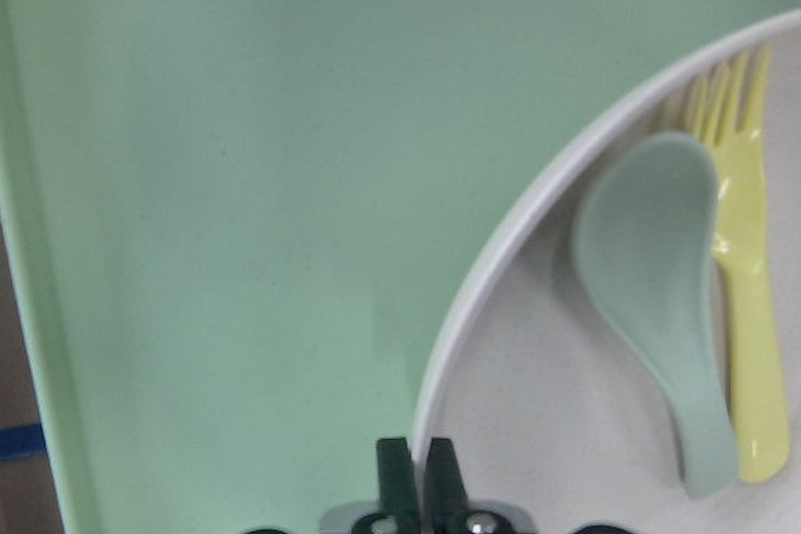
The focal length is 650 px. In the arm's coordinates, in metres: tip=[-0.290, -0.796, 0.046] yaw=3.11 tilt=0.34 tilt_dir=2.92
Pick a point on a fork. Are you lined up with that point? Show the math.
Fork: pixel (753, 313)
Where the gripper would land: (367, 420)
Error right in the picture ≈ 0.101 m
Error up in the picture ≈ 0.033 m
Picture right, in the arm's axes = (cos(yaw), sin(yaw)) = (cos(3.11), sin(3.11)) = (-1.000, 0.032)
Picture up, in the arm's axes = (-sin(yaw), cos(yaw)) = (-0.032, -1.000)
Move = error right * picture right + error up * picture up = 0.101 * (-1.000, 0.032) + 0.033 * (-0.032, -1.000) = (-0.102, -0.030) m
New position = tip + move = (-0.290, -0.796) + (-0.102, -0.030) = (-0.392, -0.826) m
Length of the move = sqrt((-0.102)^2 + (-0.030)^2) = 0.106 m
Lined up (within 0.02 m)? 0.106 >= 0.02, so no
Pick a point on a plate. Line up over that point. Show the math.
Plate: pixel (566, 394)
Where the gripper would land: (367, 420)
Error right in the picture ≈ 0.050 m
Error up in the picture ≈ 0.012 m
Picture right, in the arm's axes = (cos(yaw), sin(yaw)) = (cos(3.11), sin(3.11)) = (-1.000, 0.032)
Picture up, in the arm's axes = (-sin(yaw), cos(yaw)) = (-0.032, -1.000)
Move = error right * picture right + error up * picture up = 0.050 * (-1.000, 0.032) + 0.012 * (-0.032, -1.000) = (-0.050, -0.010) m
New position = tip + move = (-0.290, -0.796) + (-0.050, -0.010) = (-0.340, -0.806) m
Length of the move = sqrt((-0.050)^2 + (-0.010)^2) = 0.051 m
Lined up to begin with (within 0.02 m)? 0.051 >= 0.02, so no
